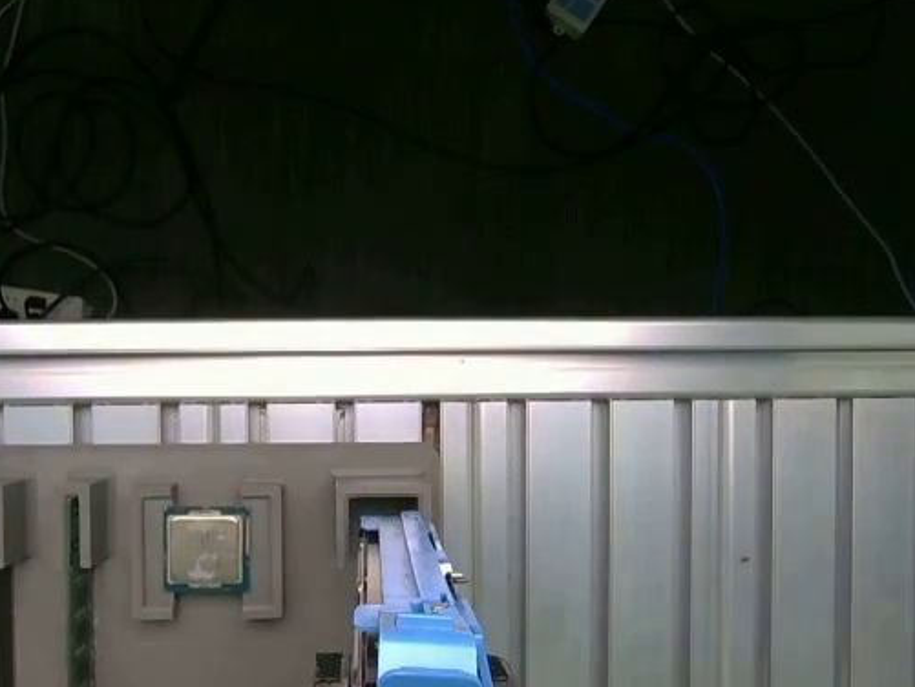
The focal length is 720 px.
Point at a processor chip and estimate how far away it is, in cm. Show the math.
Pixel: (205, 539)
Endpoints: (206, 508), (206, 591)
Span in the image = 591 − 508 = 83 px
True span ≈ 3.6 cm
Distance from the camera = focal length × true span / span in the image = 720 × 3.6 / 83 = 31.2 cm
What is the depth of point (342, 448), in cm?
32.7
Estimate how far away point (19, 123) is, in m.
1.148
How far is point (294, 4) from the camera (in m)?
1.143
